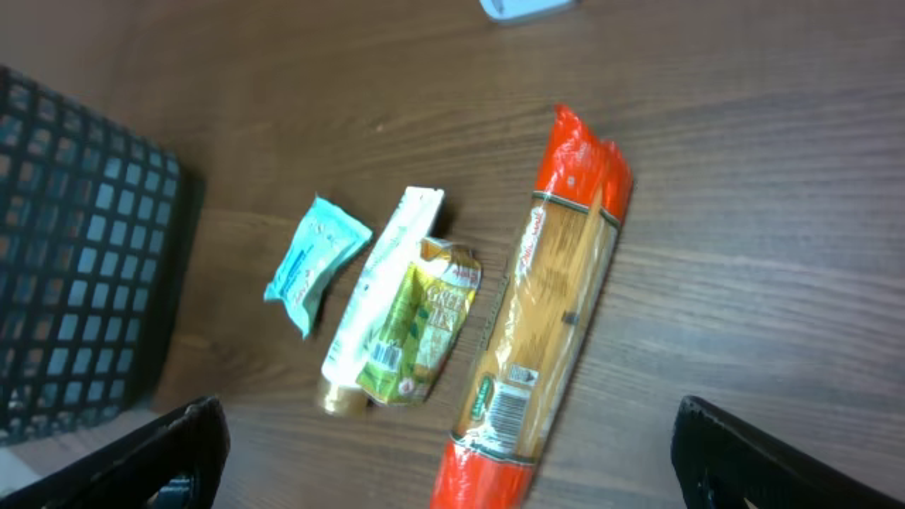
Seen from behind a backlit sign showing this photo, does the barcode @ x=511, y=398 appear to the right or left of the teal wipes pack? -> left
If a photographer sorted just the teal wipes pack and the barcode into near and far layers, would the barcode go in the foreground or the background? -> the foreground
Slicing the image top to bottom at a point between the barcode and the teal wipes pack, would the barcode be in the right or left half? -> right
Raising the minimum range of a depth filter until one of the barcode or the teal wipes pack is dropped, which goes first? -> the barcode
